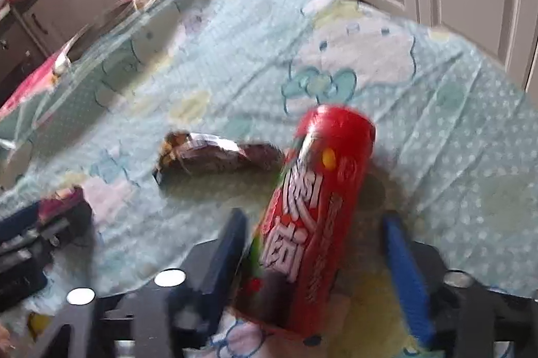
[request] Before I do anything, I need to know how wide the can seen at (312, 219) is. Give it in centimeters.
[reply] 3.1
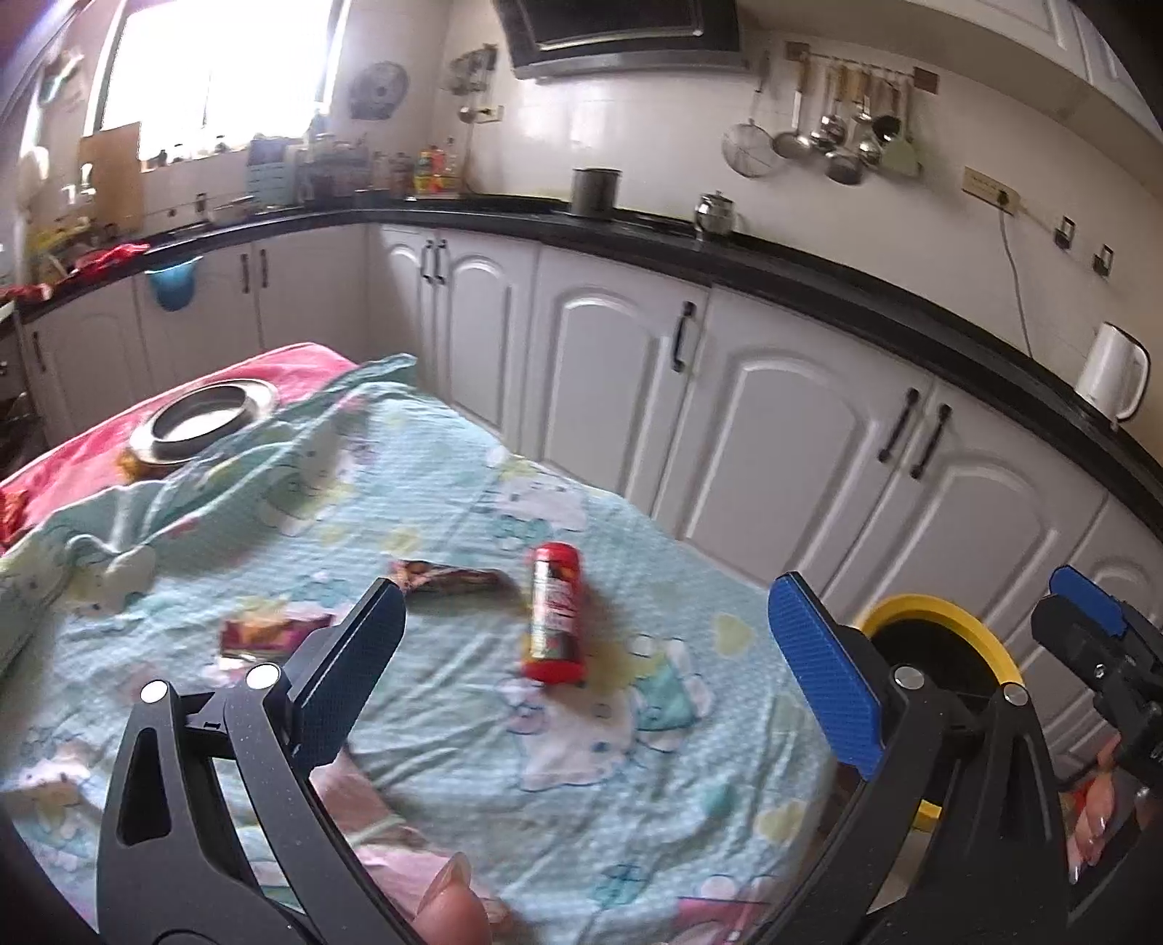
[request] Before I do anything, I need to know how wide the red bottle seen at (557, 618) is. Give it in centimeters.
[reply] 2.9
